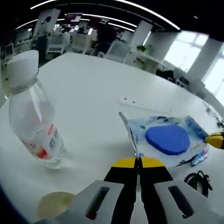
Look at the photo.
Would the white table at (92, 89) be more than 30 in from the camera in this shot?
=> No.
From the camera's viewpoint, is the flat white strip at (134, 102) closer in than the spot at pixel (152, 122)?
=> No.
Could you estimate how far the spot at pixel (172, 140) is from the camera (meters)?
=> That's 0.152 m.
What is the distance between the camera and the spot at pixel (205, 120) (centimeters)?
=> Close to 46.8 cm.
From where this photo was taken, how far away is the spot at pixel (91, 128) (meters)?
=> About 0.232 m.
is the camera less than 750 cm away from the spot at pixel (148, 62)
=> Yes.
